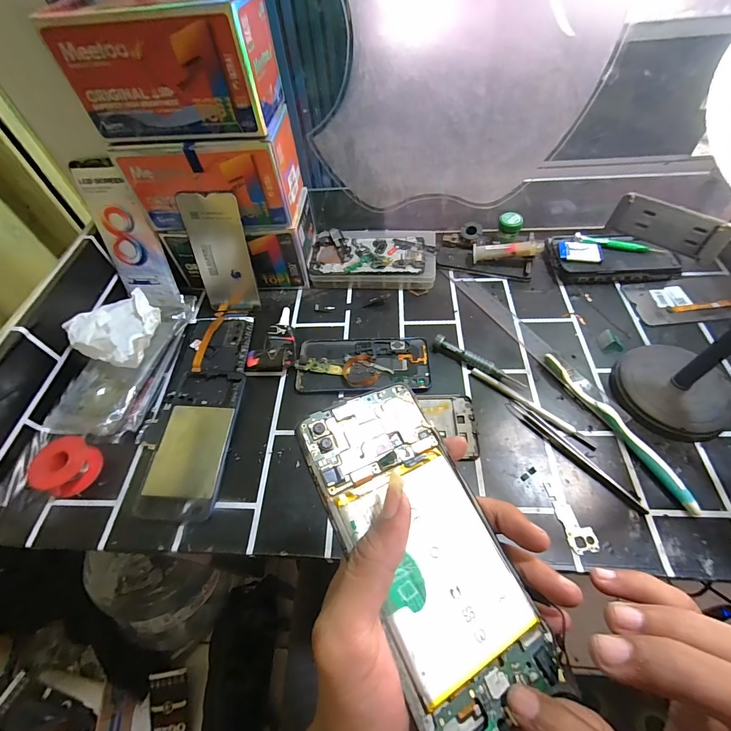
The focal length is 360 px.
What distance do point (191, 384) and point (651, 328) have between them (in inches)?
21.37

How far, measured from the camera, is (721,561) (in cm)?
29.9

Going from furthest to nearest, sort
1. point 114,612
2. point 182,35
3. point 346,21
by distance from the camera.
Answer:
point 114,612 → point 346,21 → point 182,35

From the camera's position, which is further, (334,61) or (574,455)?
(334,61)

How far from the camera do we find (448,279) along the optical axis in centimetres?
50.5

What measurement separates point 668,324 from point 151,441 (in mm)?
599

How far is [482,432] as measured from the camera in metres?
0.374

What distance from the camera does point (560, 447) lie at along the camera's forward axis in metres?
0.358

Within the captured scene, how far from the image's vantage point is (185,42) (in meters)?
0.306

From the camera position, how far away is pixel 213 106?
0.345 metres

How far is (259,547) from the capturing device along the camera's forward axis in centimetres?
33.1

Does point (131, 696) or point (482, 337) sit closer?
point (482, 337)

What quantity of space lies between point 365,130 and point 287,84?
0.098 m

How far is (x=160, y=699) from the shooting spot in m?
0.833

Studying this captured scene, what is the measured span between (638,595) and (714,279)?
0.458m

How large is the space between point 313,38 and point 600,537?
1.806 feet

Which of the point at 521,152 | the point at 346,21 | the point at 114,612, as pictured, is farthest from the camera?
the point at 114,612

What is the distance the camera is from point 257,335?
467mm

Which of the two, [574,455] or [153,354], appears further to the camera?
[153,354]

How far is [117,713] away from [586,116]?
4.444ft

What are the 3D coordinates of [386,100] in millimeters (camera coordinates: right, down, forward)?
(24, -303, 418)

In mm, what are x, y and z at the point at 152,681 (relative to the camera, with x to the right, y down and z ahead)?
(-480, 713, 824)

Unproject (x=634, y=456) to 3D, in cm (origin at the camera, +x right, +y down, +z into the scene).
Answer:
(25.6, 8.7, 34.7)
